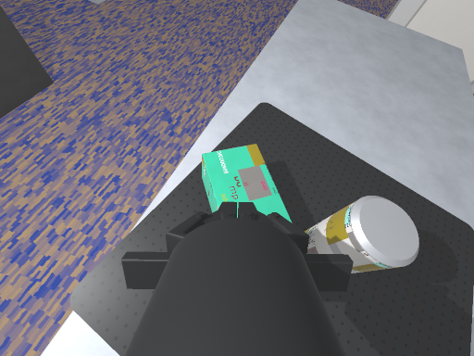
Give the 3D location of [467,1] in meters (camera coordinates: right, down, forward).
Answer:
(0.926, -0.707, 0.849)

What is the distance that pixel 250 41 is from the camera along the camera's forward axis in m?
1.620

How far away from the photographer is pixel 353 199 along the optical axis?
1.051 feet

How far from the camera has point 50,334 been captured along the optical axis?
26.26 inches

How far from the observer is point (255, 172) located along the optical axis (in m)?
0.248

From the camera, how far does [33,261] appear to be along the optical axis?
751 mm

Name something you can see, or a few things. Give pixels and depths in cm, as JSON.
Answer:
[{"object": "box", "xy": [240, 180], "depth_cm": 24.1}, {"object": "can", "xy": [368, 235], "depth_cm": 14.8}]

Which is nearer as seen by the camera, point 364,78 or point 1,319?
point 364,78

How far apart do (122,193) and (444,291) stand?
3.277 feet

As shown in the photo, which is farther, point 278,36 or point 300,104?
point 278,36

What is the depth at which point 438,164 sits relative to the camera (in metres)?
0.386

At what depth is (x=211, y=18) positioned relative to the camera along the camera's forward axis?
5.529 ft

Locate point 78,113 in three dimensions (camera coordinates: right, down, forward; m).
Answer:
(-0.804, -0.326, 1.072)

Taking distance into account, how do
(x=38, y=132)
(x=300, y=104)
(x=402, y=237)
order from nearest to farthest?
(x=402, y=237), (x=300, y=104), (x=38, y=132)

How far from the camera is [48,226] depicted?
809mm

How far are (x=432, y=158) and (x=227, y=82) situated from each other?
1.197 m

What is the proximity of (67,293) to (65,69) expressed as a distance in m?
1.177

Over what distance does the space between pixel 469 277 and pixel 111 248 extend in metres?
0.958
